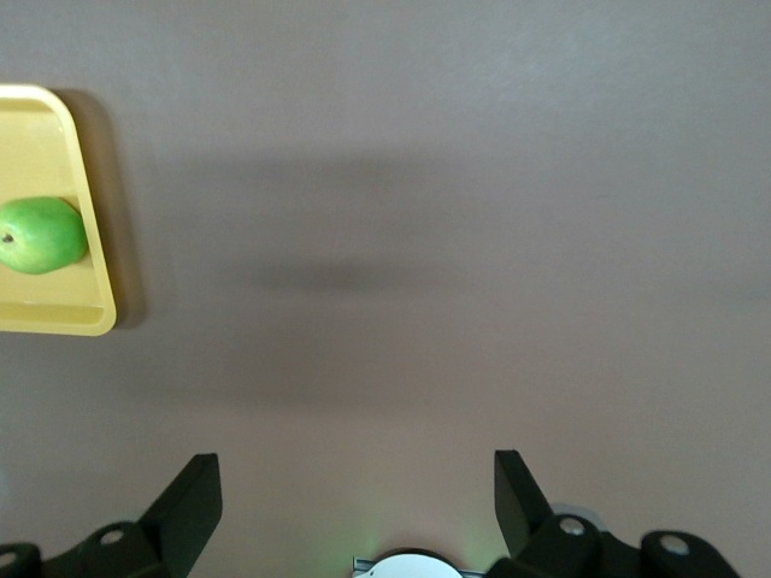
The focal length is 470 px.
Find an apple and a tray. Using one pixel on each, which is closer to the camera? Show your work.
Apple: pixel (41, 229), depth ≈ 44.7 cm
Tray: pixel (70, 300), depth ≈ 55.1 cm
Compare the depths: 44.7 < 55.1
Closer to the camera: apple
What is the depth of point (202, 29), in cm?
42.2
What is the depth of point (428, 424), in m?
0.55
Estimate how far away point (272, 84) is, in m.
0.43
